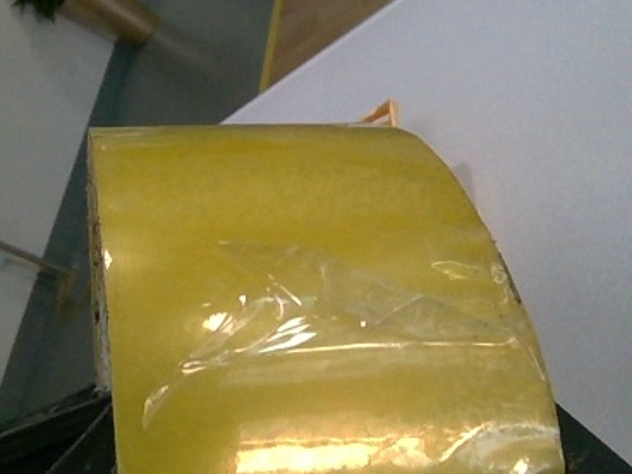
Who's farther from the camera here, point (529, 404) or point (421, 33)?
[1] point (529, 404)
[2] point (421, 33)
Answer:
[2]
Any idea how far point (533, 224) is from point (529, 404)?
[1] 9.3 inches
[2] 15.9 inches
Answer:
[2]
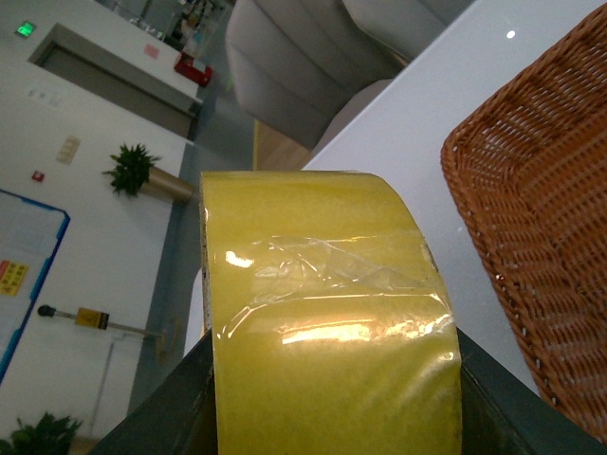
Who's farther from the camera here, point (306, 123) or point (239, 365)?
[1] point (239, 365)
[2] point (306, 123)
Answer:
[2]
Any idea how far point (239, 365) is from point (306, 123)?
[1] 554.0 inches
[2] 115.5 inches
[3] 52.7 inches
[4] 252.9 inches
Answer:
[3]
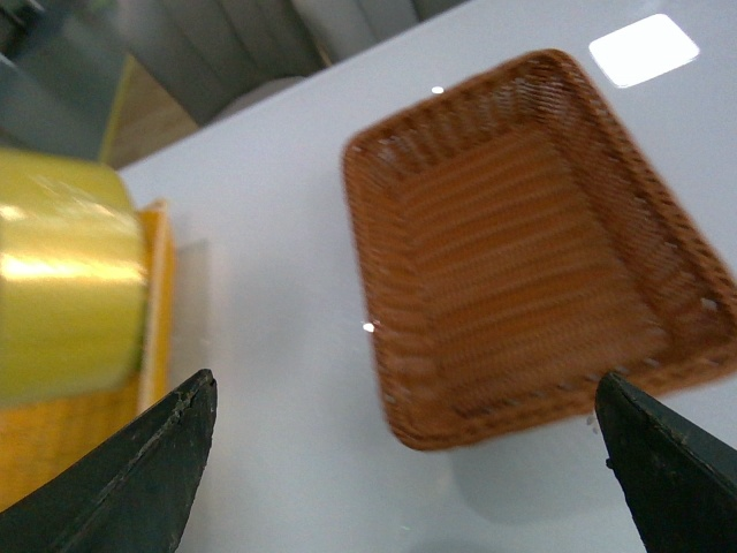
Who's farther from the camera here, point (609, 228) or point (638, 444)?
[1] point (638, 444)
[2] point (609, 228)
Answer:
[2]
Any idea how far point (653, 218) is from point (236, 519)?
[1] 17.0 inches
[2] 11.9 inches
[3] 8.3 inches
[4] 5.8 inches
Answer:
[1]
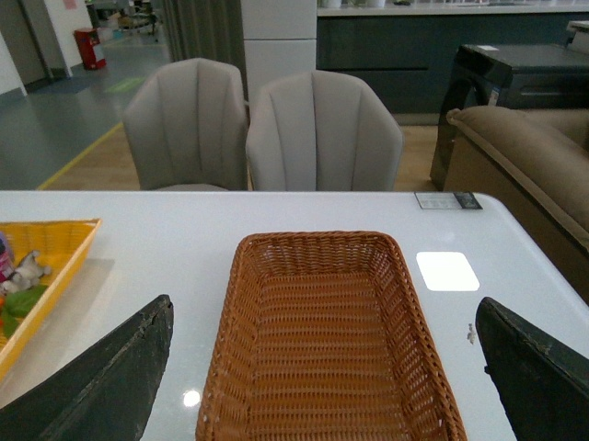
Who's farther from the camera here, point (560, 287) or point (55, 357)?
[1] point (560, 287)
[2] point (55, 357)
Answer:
[1]
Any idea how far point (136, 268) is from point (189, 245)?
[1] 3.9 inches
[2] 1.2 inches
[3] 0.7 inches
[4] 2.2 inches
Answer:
[1]
